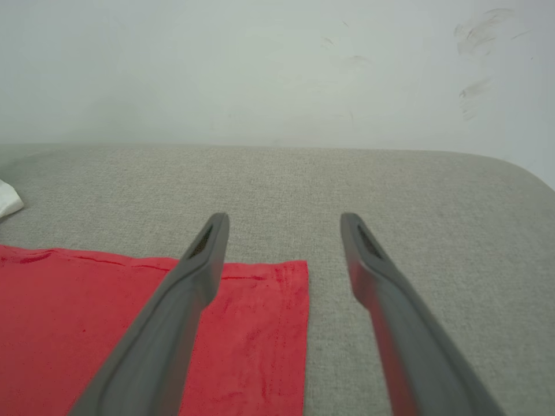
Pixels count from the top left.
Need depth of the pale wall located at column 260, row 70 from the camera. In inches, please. 19.1 in.
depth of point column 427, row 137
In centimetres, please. 52.9 cm.
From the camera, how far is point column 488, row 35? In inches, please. 16.3 in.
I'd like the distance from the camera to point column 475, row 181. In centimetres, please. 30.0 cm.
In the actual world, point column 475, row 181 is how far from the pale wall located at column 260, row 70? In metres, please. 0.371 m.
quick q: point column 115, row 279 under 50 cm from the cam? Yes.
